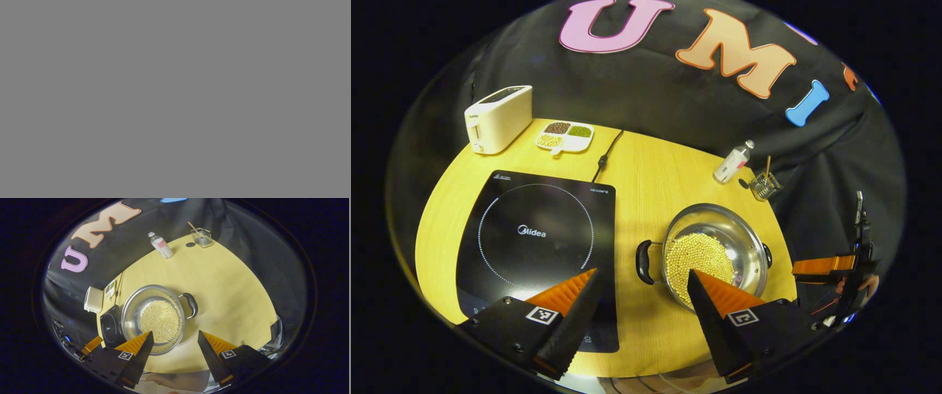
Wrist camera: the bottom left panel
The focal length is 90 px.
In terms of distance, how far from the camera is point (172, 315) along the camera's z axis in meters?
0.311

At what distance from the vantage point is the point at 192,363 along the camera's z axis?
227mm

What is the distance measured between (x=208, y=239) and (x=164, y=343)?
557 millimetres

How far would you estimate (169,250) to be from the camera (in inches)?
15.17

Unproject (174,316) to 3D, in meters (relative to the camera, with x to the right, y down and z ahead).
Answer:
(0.000, 0.073, 0.304)

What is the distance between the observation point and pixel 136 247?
1.402ft

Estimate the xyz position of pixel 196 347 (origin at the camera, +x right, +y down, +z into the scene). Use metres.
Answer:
(0.071, 0.189, 0.247)

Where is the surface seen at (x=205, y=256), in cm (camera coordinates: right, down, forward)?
(14.4, -22.3, 34.6)

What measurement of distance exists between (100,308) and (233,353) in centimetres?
86.6

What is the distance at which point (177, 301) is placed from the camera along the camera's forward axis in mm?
240

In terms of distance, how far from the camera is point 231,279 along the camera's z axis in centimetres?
27.1

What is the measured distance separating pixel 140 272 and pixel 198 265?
338 mm

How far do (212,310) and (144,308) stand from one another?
0.279 meters

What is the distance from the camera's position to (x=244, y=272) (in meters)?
0.253

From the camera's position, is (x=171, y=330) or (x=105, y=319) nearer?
(x=171, y=330)

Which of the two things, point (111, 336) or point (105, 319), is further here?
point (105, 319)

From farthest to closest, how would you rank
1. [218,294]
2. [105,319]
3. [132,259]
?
1. [132,259]
2. [105,319]
3. [218,294]

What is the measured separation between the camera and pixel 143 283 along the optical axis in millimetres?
437

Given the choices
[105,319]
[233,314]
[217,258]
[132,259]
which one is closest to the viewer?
[233,314]

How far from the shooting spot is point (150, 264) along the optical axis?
46.8cm

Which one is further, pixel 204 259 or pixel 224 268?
pixel 204 259

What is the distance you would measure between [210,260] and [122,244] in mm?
511

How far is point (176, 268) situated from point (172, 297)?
19.7cm
